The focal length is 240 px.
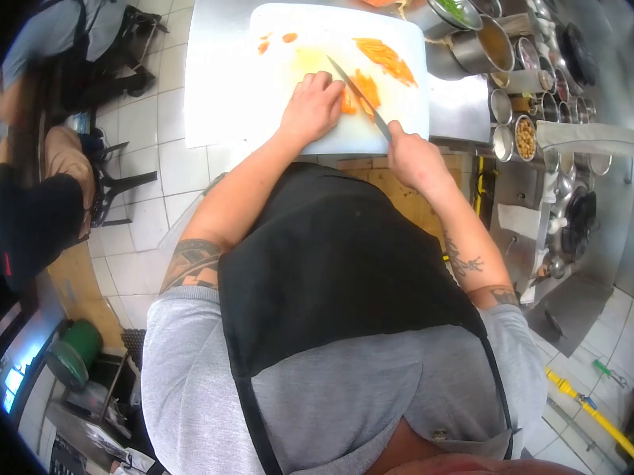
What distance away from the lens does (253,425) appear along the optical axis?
0.116 m

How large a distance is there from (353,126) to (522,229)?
1.166m

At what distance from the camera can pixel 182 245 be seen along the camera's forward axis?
0.254 meters

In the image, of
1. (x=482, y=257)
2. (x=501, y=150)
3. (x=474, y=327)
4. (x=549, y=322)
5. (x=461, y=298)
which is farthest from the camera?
(x=549, y=322)

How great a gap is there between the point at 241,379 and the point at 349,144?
0.446 m

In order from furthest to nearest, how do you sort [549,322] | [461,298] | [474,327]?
[549,322]
[461,298]
[474,327]

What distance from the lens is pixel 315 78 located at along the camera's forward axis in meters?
0.353

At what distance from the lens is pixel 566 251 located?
2.893 ft

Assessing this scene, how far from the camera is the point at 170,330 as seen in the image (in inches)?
6.98

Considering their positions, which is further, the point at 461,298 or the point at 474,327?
the point at 461,298

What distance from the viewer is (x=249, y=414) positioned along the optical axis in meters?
0.121

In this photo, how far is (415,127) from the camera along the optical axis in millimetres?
466

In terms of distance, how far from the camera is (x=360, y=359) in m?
0.160

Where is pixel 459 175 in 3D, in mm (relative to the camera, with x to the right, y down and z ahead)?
(1052, -462, 1545)

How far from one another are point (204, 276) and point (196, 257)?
0.089 feet

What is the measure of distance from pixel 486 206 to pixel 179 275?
1759 millimetres

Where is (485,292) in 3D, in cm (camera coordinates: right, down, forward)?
(26.2, 8.8, 30.8)

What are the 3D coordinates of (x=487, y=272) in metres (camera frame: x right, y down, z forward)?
(0.269, 0.058, 0.316)

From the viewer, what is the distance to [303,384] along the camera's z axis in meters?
0.144

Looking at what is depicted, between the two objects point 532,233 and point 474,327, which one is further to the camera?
point 532,233

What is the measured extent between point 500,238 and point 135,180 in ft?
7.010

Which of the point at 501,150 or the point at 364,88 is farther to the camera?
the point at 501,150

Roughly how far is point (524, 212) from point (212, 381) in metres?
1.412
